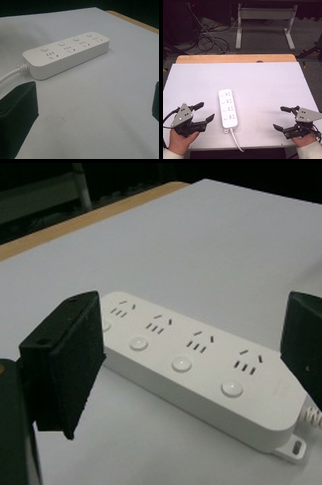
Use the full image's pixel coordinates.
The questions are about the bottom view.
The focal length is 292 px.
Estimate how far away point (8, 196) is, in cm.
157.8
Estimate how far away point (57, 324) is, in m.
0.084
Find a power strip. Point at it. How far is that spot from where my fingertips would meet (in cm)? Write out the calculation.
Where the fingertips would meet: at (186, 311), depth ≈ 10.8 cm
Power strip: at (198, 364), depth ≈ 22.6 cm
Ahead = object depth - fingertip depth = 22.6 - 10.8 = 11.8 cm
Right of the fingertips ≈ 1.4 cm
Down from the fingertips ≈ 3.6 cm
Straight-line distance = √(ahead² + right² + down²) = √(11.8² + 1.4² + 3.6²) = 12.4 cm
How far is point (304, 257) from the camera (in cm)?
39.4
